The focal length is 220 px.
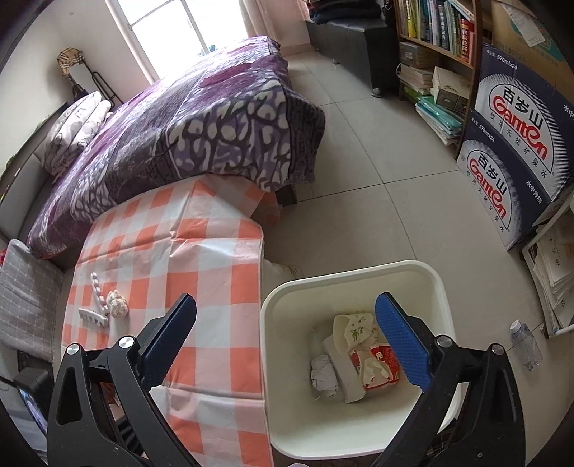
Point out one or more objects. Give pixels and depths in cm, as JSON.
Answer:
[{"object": "bin", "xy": [412, 287], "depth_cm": 25.5}]

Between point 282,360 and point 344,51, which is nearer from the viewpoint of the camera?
point 282,360

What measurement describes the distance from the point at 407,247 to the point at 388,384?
337 millimetres

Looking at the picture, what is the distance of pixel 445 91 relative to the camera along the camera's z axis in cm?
46.3

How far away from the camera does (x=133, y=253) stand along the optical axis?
35.7 cm

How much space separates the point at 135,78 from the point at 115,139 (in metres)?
2.04

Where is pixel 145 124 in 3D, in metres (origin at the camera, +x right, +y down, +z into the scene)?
(-0.434, -0.338, 0.515)

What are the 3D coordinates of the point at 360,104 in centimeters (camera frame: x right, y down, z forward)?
(35.8, -63.4, 90.1)

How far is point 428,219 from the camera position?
20.97 inches

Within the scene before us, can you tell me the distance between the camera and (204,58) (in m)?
1.07

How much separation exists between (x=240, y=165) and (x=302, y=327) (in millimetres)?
351

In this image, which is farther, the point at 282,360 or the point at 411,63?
the point at 411,63

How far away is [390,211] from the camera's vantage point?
0.57 metres

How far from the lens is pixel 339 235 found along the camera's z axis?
58.0 centimetres

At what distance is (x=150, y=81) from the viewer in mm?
1698

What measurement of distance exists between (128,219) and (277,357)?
44.8 cm

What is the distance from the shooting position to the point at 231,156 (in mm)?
440

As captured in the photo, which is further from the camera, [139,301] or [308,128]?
[308,128]
